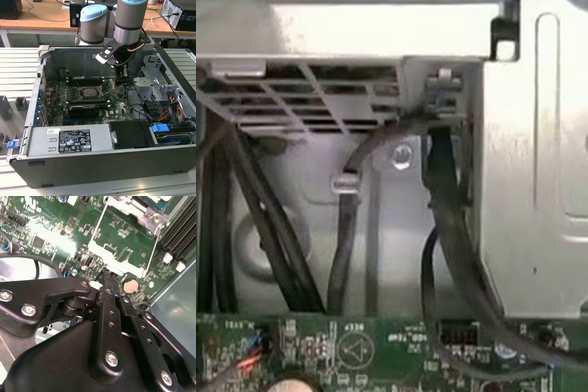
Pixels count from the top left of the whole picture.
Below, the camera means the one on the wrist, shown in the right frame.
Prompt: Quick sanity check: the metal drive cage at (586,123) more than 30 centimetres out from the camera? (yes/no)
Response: No

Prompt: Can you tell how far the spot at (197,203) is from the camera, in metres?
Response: 0.225 metres

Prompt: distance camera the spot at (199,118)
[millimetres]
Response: 219 millimetres

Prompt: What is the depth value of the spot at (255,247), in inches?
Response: 8.8 inches

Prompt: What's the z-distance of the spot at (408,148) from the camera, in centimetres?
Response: 22.1 centimetres

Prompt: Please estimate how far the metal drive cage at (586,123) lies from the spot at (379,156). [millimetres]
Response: 106 millimetres

